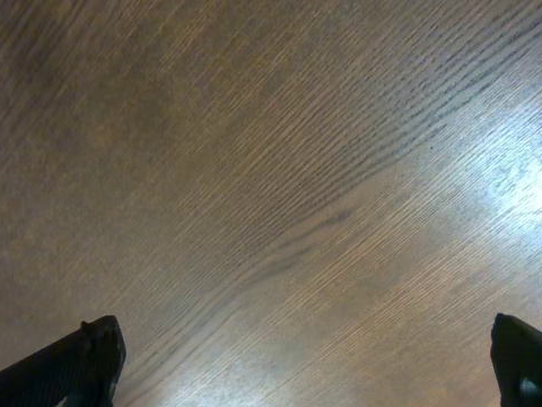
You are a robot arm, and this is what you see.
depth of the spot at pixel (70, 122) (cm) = 22
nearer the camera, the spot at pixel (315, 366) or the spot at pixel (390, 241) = spot at pixel (390, 241)
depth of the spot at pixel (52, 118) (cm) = 22
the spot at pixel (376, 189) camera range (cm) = 23
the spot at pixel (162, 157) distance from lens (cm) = 22
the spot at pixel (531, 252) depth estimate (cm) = 24
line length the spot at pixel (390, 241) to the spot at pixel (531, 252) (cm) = 10
